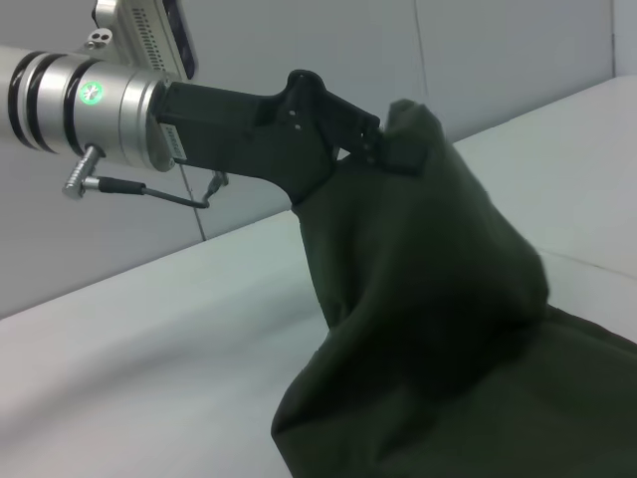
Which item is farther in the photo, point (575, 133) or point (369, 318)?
point (575, 133)

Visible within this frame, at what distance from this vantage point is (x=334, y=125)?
13.97 inches

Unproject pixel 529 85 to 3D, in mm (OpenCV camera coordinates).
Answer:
(337, -257, 1001)

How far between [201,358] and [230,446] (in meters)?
0.127

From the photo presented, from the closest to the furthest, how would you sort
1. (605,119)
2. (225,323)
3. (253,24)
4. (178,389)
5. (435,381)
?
(435,381) < (178,389) < (225,323) < (253,24) < (605,119)

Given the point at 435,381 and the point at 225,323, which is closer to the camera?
the point at 435,381

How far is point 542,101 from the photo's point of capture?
3.365 feet

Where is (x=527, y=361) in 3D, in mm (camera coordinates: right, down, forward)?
(132, 79, 396)

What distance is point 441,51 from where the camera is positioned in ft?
2.959

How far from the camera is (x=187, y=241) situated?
77.7cm

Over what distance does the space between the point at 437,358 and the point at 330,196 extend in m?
0.129

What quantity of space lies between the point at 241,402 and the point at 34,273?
1.261ft

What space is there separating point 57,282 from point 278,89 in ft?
1.187

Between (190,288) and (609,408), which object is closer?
(609,408)

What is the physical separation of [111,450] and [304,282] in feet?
0.796

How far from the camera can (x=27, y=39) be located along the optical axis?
0.640 metres

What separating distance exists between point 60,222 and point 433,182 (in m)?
0.495

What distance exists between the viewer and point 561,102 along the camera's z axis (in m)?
1.015

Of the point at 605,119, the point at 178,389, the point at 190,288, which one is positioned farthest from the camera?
the point at 605,119

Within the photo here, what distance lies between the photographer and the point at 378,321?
1.269ft

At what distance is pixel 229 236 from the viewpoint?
2.558 feet

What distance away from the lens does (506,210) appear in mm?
649

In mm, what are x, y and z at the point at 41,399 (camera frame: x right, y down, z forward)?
(-235, 132, 506)
